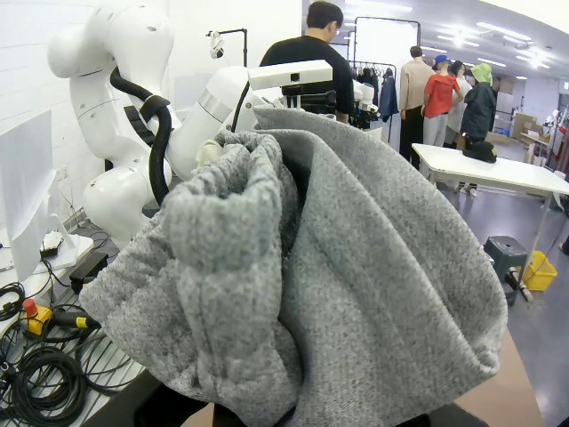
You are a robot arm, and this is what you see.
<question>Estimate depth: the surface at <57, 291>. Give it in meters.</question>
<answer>0.789 meters.</answer>
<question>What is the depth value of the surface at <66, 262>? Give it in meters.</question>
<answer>0.829 meters.</answer>
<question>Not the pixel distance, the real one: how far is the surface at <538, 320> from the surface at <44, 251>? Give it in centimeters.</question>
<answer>267.4 centimeters.</answer>
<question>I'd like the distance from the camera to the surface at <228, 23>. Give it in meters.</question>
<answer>3.228 meters.</answer>
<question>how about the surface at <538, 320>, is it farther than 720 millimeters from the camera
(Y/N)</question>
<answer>Y.</answer>
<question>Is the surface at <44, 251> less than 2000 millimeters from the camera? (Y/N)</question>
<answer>Y.</answer>
